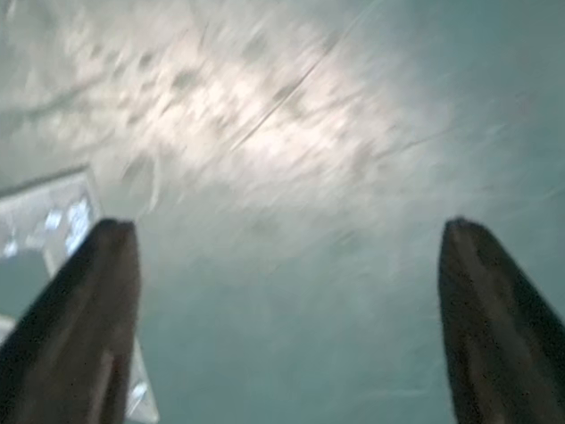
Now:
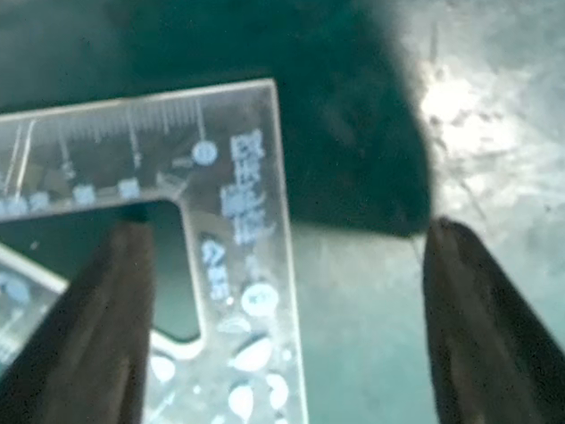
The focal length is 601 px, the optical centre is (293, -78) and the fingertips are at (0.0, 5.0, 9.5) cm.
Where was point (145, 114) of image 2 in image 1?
[14, 204]
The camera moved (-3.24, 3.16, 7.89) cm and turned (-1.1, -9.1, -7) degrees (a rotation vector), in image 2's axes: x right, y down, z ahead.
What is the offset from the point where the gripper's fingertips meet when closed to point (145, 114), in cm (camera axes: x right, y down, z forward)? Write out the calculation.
Same point in image 1: (14, 204)
Lens distortion: small
Without the rotation = (14, 204) rotated by (1.1, 9.1, 7) degrees = (96, 146)
Parallax in x = 96 − 145 = -49 px
Pixels from centre = 96 − 293 = -197 px
Depth = (focal length × move right − pixels from centre × move ahead) / parallax = (601 × (-3.24) − (-197) × 7.89) / (-49) = (-1947.24 − (-1554.33)) / (-49) = -392.91 / (-49) = 8.0 cm
Right of the camera ≈ -2.0 cm
Down from the camera ≈ 2.4 cm
From the fingertips = (right, down, depth) − fingertips = (-2.0, 2.4, 8.0) − (0.0, 5.0, 9.5) = (-2.0, -2.6, -1.5) cm
Would closing now pinch that exact spot? no
